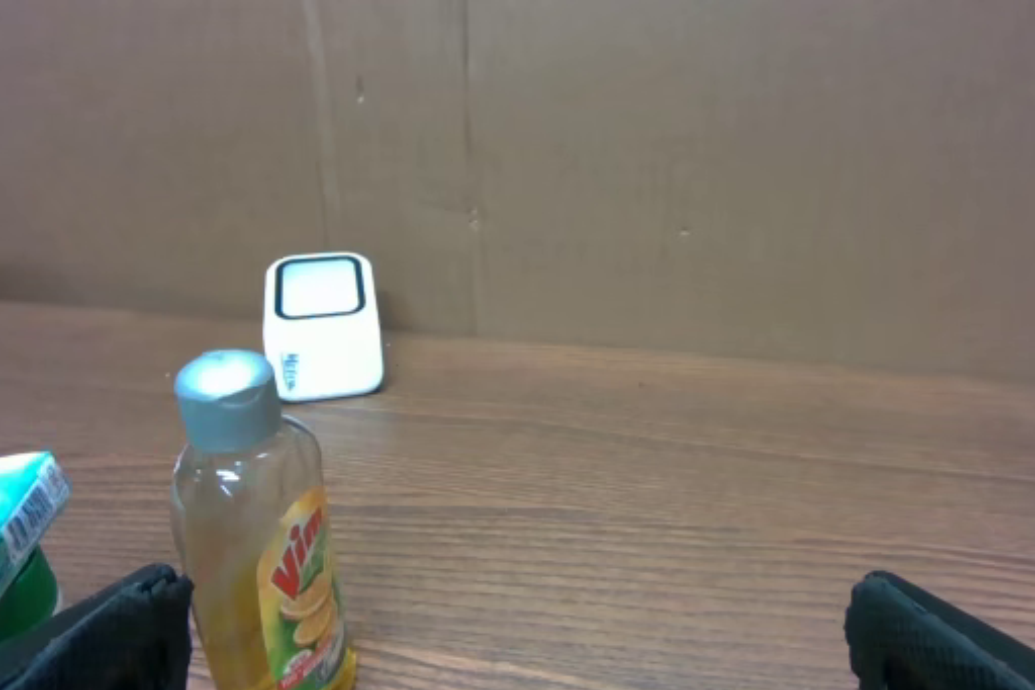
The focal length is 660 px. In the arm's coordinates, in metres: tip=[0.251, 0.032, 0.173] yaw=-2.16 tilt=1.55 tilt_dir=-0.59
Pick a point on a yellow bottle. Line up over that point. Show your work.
Yellow bottle: at (251, 529)
Going straight down, the gripper lands: below the picture
Error right in the picture ~ -0.097 m
Error up in the picture ~ 0.106 m
Picture right, in the arm's axes = (cos(yaw), sin(yaw)) = (cos(-2.16), sin(-2.16)) = (-0.556, -0.831)
Picture up, in the arm's axes = (-sin(yaw), cos(yaw)) = (0.831, -0.556)
Move = error right * picture right + error up * picture up = -0.097 * (-0.556, -0.831) + 0.106 * (0.831, -0.556) = (0.142, 0.022) m
New position = tip + move = (0.251, 0.032) + (0.142, 0.022) = (0.393, 0.054) m
Length of the move = sqrt(0.142**2 + 0.022**2) = 0.144 m
Lined up already (within 0.02 m)? 0.144 >= 0.02, so no
